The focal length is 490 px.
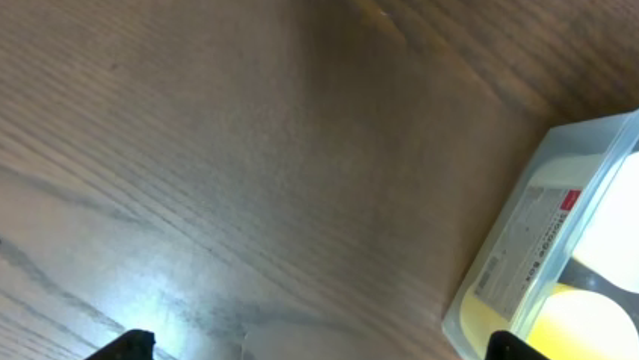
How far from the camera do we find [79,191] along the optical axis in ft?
0.982

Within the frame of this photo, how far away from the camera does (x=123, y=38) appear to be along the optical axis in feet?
0.973

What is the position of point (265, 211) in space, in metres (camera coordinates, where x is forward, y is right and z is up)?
(0.315, -0.035, -0.020)

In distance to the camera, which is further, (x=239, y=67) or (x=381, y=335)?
(x=381, y=335)

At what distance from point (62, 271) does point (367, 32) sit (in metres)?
0.244

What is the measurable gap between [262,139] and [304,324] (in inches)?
4.88

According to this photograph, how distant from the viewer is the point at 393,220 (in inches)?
12.83

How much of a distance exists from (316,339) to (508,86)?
0.693 ft

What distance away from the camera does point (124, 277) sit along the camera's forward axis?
1.004 ft

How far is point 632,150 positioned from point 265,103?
20.8 centimetres

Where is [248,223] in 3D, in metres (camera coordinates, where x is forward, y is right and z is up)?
(0.314, -0.046, -0.028)

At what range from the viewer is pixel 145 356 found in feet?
0.297

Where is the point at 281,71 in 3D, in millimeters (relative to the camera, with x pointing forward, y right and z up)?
(310, -24, 68)

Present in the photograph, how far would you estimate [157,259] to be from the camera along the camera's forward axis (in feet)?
1.011

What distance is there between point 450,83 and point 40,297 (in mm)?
295

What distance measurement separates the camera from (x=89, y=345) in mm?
306

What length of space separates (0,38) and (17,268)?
0.457 feet

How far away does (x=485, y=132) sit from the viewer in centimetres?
33.0

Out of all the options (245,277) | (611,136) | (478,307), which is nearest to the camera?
(611,136)

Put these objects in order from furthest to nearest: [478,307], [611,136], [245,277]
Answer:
[245,277]
[478,307]
[611,136]

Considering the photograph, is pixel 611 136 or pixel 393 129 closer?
pixel 611 136

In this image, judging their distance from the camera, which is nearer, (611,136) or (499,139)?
(611,136)

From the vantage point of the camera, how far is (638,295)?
1.146ft
